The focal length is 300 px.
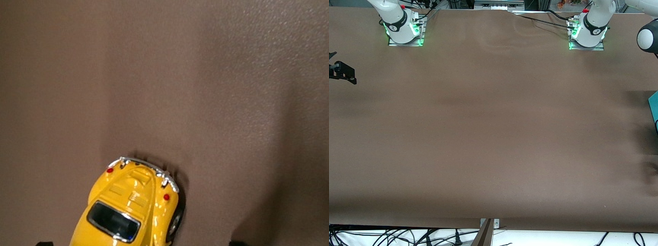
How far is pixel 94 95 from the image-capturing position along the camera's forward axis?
167mm

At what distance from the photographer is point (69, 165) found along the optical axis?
0.181 meters

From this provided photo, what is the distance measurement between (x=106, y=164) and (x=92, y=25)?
0.254 feet

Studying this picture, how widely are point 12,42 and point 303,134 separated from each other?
7.00 inches

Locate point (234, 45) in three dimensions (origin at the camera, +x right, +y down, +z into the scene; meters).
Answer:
(0.031, -0.034, 0.131)

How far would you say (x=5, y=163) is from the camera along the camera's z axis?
20.8cm

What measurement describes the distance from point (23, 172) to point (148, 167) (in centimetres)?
10.7

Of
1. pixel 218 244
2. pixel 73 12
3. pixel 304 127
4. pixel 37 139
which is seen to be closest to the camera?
pixel 304 127

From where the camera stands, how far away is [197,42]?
138 millimetres

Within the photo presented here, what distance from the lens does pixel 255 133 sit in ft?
0.433

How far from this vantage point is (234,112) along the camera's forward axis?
0.135 metres

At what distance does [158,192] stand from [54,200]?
0.089 m

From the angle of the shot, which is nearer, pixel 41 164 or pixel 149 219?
pixel 149 219

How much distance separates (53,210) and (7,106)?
7.7 cm

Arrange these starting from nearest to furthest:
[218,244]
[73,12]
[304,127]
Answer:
[304,127], [218,244], [73,12]

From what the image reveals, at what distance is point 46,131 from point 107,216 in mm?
82

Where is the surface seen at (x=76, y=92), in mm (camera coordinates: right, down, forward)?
(-51, -18, 172)

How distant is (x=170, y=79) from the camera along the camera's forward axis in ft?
0.480

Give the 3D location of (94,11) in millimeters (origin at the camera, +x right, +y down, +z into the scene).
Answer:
(-38, -60, 160)

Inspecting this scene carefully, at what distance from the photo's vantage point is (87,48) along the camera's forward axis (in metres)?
0.165

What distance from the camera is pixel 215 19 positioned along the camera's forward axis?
134mm

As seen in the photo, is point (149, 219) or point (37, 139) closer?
point (149, 219)

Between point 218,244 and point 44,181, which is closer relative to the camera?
point 218,244
